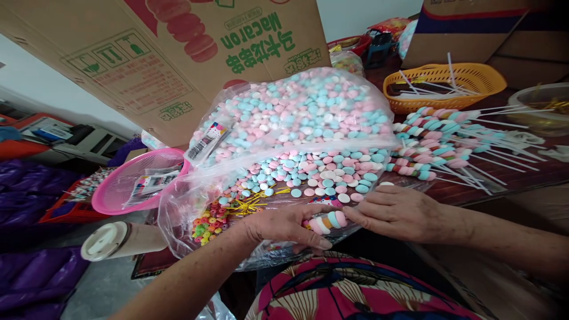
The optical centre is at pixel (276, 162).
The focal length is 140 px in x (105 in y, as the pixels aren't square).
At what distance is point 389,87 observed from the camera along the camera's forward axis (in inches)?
18.89

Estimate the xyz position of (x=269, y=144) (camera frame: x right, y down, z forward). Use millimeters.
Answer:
(-19, -64, 387)

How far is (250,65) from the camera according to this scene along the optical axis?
0.452m

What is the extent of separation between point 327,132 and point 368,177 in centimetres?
17.7

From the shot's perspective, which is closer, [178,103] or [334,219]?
[334,219]

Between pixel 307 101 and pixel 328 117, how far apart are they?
8.4 centimetres

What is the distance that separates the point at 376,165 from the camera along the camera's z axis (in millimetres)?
331

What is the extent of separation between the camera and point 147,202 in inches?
14.37

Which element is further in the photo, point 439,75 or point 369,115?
point 439,75

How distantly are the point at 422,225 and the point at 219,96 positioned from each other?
0.586 meters

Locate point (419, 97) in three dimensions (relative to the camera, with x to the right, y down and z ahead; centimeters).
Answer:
(42.0, -25.2, 41.3)

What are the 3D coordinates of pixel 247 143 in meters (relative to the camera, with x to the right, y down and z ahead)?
(-0.082, -0.069, 0.394)

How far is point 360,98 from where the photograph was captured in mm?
358

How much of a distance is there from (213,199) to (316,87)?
1.609 ft

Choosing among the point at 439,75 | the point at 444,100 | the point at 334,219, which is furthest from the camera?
the point at 439,75

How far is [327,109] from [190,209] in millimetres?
483

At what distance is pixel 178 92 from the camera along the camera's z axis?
434mm

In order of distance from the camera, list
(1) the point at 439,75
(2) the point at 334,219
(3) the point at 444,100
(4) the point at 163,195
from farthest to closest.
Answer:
(1) the point at 439,75 → (3) the point at 444,100 → (4) the point at 163,195 → (2) the point at 334,219

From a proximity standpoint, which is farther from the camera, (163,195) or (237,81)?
(237,81)

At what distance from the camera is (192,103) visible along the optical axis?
466 millimetres

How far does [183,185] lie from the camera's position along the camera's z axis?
0.369 m

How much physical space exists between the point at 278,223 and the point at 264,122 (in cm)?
32.5

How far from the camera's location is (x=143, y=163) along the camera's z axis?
1335 mm
